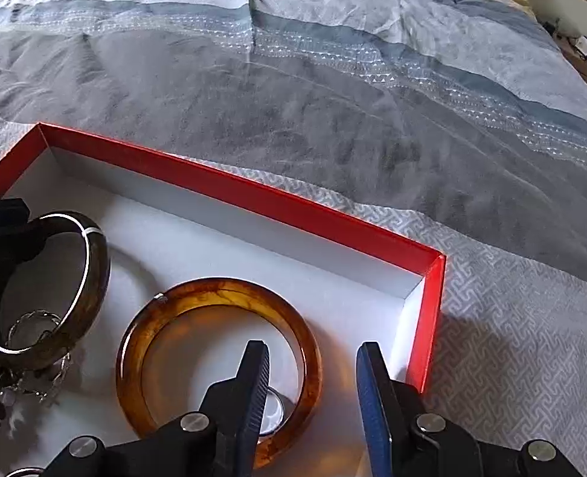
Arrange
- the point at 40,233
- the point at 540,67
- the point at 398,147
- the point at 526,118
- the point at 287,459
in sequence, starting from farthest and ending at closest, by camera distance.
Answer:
the point at 540,67, the point at 526,118, the point at 398,147, the point at 40,233, the point at 287,459

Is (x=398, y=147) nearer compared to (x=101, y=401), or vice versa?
(x=101, y=401)

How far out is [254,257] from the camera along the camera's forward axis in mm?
159

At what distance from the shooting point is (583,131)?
32.5 centimetres

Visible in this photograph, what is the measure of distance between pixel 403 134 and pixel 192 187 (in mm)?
148

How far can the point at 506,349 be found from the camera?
148 mm

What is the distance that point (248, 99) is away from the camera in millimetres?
235

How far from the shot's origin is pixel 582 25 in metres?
1.087

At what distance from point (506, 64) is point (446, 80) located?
0.589 feet

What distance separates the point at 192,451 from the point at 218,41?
31.6 cm

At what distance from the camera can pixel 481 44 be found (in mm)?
427

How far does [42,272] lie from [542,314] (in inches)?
9.90

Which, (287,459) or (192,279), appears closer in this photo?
(287,459)

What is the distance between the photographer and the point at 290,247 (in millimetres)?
154

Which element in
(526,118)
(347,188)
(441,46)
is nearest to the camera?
(347,188)

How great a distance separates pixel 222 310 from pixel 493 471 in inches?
4.53

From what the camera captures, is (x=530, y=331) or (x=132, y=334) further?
(x=530, y=331)

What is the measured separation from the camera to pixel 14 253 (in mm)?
126

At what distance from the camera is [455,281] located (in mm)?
166

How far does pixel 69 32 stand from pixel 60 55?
0.064 m

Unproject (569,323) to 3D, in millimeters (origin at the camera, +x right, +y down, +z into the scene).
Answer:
(155, 46, 163)

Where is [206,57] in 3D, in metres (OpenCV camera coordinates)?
(-0.071, -0.146, 0.270)

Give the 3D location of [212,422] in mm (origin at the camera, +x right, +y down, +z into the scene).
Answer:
(-19, 41, 76)
